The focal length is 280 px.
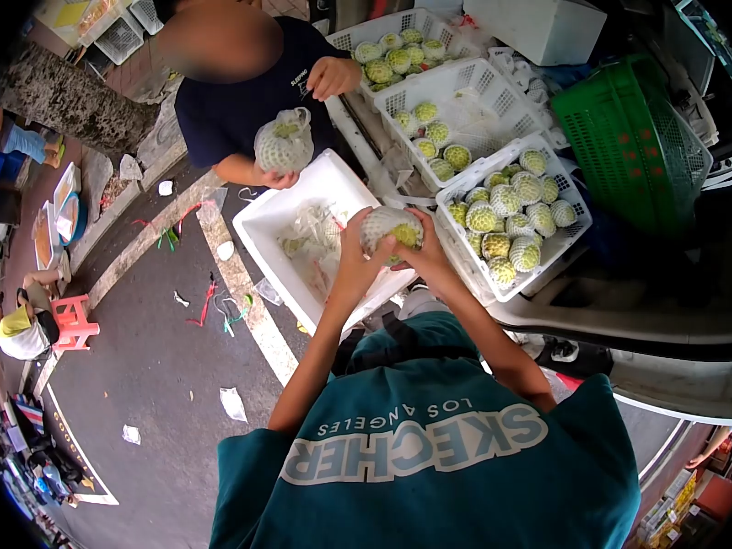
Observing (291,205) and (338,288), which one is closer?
(338,288)

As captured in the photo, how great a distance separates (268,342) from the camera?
135.2cm

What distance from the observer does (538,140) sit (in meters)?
0.705

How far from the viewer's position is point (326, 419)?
29.0 cm

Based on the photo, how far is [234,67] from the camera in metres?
0.323

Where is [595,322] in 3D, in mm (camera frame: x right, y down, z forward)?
(547, 118, 499)

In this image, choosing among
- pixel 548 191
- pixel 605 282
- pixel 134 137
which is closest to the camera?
pixel 605 282

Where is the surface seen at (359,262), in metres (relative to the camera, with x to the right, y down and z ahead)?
(-0.008, -0.016, 0.375)

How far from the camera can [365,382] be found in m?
0.338

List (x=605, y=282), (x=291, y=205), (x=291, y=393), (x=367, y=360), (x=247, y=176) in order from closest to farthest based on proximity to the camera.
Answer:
(x=291, y=393) → (x=367, y=360) → (x=247, y=176) → (x=605, y=282) → (x=291, y=205)

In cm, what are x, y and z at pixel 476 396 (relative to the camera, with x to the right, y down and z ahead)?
(11.9, 13.3, 26.7)

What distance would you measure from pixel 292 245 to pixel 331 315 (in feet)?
2.606

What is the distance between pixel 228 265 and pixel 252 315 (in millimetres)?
293

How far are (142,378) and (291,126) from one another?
191.9 cm

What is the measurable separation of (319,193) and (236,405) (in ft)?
3.881

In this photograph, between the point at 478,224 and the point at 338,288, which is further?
the point at 478,224

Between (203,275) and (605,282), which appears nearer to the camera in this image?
(605,282)

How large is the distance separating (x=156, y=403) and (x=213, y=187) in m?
1.463

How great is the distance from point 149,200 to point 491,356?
6.410 feet

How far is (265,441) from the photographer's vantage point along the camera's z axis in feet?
0.892

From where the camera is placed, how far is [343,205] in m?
1.164

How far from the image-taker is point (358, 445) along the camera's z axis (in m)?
0.234

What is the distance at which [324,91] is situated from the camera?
34.0 centimetres
